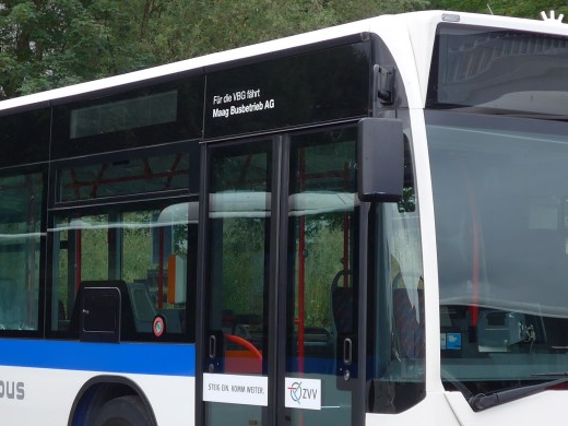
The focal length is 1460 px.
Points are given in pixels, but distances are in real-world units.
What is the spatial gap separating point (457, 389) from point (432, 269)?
58 cm

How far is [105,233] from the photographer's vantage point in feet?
29.9

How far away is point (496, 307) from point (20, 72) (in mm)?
18238

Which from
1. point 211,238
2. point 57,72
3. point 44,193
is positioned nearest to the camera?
point 211,238

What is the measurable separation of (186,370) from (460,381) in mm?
1918

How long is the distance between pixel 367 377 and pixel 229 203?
5.17ft

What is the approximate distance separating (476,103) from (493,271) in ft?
2.82

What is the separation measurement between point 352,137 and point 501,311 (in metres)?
1.14

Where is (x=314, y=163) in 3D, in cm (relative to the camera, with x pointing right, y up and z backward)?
(15, 26, -755)

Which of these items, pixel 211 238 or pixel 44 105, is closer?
pixel 211 238

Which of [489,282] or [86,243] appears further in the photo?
[86,243]

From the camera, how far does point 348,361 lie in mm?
7125

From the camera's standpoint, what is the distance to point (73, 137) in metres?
9.59

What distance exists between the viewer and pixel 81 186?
31.0 feet

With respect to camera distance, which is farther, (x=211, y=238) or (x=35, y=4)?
(x=35, y=4)

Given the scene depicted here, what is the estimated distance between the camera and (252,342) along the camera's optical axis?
7806mm

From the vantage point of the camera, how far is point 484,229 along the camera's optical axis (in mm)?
7157

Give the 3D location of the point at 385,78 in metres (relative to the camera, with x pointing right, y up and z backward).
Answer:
(0.49, 0.66, -7.16)

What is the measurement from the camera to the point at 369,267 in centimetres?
706

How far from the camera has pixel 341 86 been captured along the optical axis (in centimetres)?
747

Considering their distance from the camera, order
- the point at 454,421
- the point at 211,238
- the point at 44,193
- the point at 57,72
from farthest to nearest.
the point at 57,72
the point at 44,193
the point at 211,238
the point at 454,421

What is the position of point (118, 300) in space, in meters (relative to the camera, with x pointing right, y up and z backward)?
(-1.02, -0.54, -8.99)

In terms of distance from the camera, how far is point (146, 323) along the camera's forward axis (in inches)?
341
